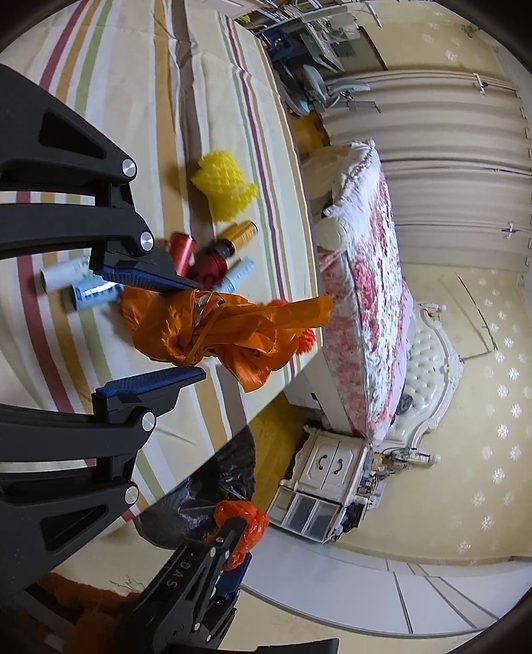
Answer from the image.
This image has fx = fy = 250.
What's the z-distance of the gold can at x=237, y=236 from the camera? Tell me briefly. Depth: 0.8 ft.
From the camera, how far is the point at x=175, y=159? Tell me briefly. 0.6 ft.
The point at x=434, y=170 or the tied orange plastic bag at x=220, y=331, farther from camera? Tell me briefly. The point at x=434, y=170.
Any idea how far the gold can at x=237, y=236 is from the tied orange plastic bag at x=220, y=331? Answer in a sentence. It comes to 0.6 ft.
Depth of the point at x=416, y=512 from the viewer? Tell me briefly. 4.3 ft.
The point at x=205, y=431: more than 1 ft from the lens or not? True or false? False
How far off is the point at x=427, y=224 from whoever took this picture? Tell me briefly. Estimated at 7.6 ft.
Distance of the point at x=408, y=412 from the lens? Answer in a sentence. I'd estimate 6.2 ft.
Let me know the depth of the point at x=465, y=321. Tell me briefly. Looks like 7.3 ft.
